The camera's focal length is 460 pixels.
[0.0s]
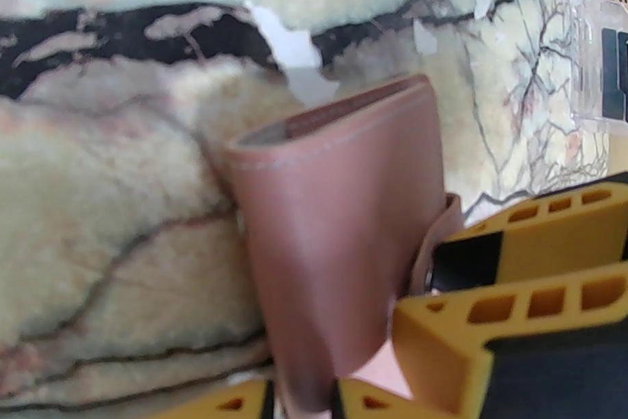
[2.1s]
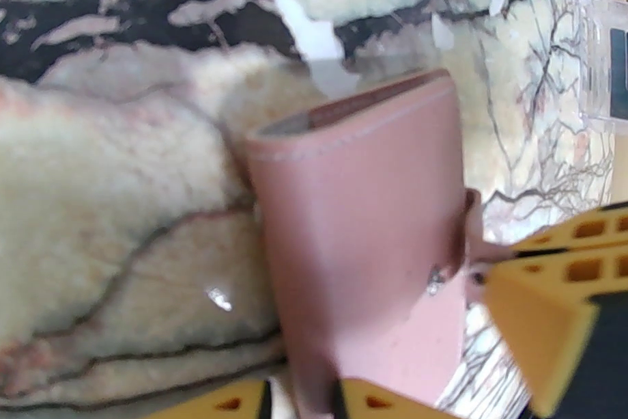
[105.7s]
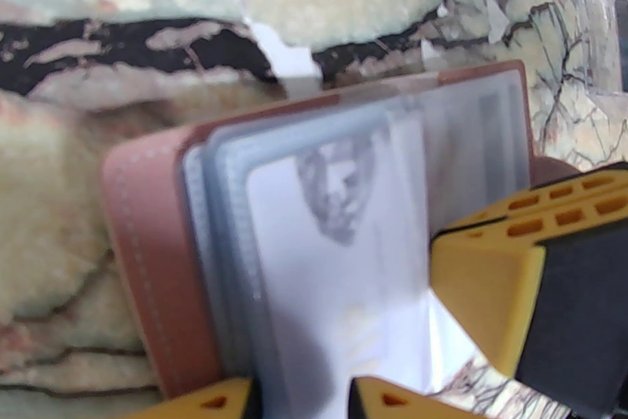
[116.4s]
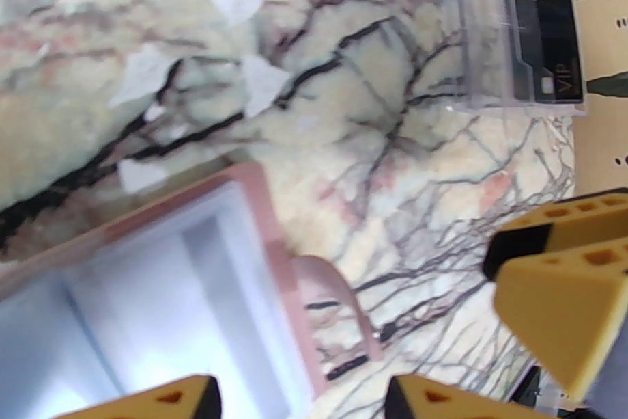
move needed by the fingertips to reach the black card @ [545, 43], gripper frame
I'd say 18.3 centimetres to the right, 3.5 centimetres up and 22.0 centimetres forward.
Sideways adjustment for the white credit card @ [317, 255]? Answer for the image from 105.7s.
For the white credit card @ [317, 255]: 0.8 centimetres to the right.
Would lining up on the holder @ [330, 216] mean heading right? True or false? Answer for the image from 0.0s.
true
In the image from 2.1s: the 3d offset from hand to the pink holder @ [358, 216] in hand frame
1.6 centimetres to the right, 3.5 centimetres up and 1.1 centimetres forward, relative to the hand.
